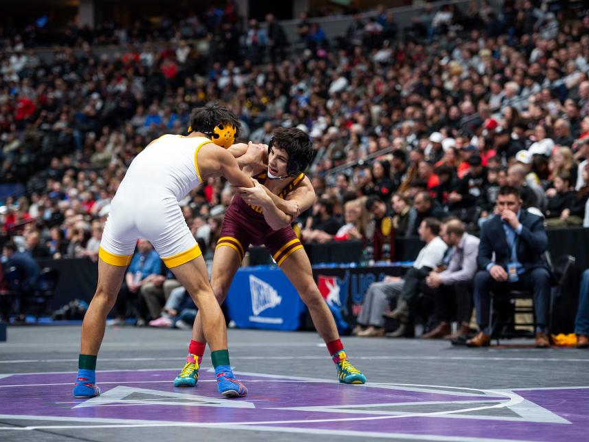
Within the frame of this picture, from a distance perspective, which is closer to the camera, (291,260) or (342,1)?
(291,260)

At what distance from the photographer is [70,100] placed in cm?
3141

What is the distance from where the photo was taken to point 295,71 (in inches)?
1058

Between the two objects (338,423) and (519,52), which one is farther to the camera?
(519,52)

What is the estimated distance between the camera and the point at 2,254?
73.9ft

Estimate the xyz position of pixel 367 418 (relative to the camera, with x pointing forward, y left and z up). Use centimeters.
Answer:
(411, -33, -91)

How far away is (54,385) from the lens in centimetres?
575

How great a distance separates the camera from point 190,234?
202 inches

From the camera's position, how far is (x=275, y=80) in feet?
88.7

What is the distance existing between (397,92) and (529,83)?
185 inches

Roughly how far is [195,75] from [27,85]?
6288 millimetres

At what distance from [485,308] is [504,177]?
2.89 meters

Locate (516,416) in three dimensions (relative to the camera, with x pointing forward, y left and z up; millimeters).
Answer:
(4175, -1037, -910)

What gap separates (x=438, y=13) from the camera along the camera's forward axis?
1007 inches

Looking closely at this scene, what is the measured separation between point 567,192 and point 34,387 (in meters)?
7.88

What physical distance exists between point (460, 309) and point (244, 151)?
17.5 ft

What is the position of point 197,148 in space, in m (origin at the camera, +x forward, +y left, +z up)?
(5.15, 0.56, 0.41)

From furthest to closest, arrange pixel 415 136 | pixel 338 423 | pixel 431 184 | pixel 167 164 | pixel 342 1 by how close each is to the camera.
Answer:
1. pixel 342 1
2. pixel 415 136
3. pixel 431 184
4. pixel 167 164
5. pixel 338 423

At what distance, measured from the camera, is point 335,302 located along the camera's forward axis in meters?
12.7

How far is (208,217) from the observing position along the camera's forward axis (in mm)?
16390

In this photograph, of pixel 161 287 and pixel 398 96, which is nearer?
pixel 161 287

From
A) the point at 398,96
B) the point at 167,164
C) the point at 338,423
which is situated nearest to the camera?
the point at 338,423

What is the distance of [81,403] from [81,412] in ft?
1.27
